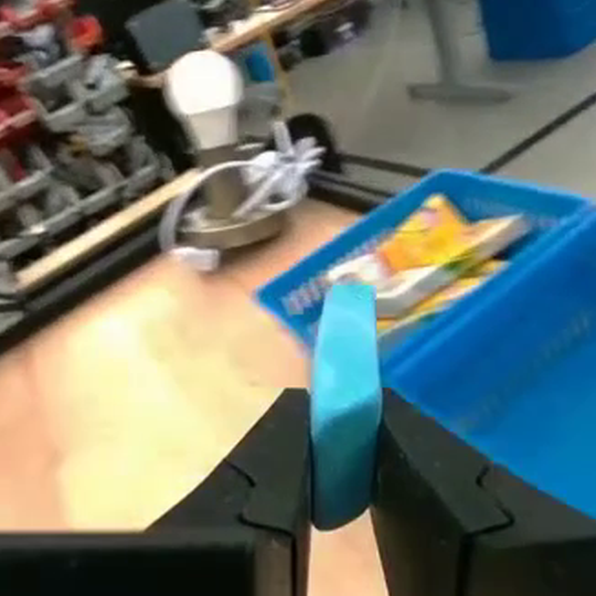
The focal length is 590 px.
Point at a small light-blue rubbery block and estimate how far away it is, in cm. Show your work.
Location: (344, 370)
Edges: (311, 406), (381, 406)
Apparent size = 381 - 311 = 70 px
Actual size ~ 1.0 cm
Distance from the camera = focal length * actual size / apparent size = 590 * 1.0 / 70 = 8.4 cm
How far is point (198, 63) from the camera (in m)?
0.463
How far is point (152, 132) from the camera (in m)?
2.301
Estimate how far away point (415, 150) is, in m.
2.597
